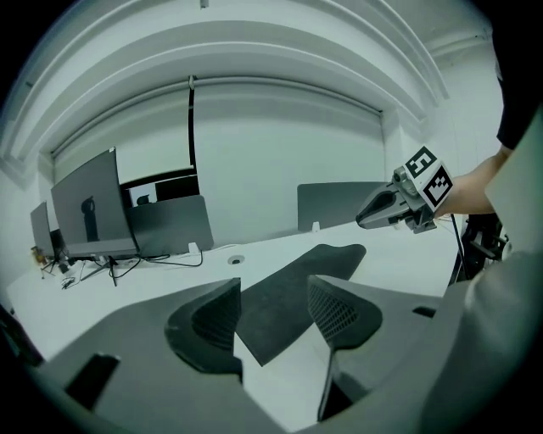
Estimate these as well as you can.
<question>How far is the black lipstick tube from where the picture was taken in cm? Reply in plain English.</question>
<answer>I'd need a view that shows the black lipstick tube, and this one doesn't.</answer>
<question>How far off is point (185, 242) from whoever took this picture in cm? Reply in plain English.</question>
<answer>From the lens, point (185, 242) is about 49.8 cm away.</answer>
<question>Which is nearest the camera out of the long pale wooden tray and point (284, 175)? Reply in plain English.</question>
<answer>I'd need a view that shows the long pale wooden tray, and this one doesn't.</answer>
